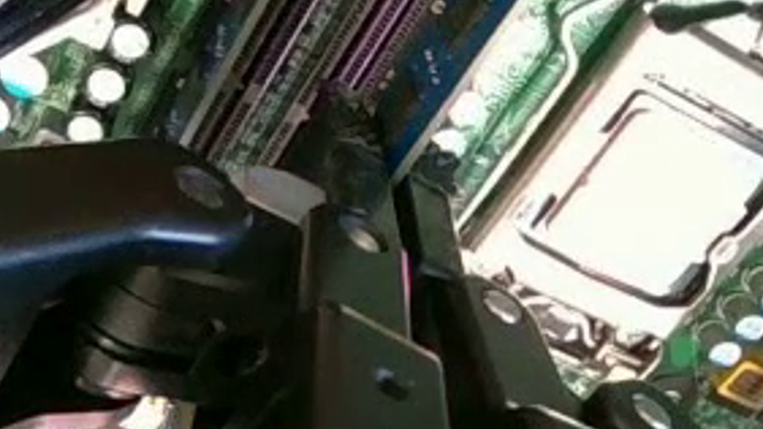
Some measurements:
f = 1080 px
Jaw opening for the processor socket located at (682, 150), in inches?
About 2.1 inches.
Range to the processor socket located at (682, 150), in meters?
It's roughly 0.185 meters from the lens.
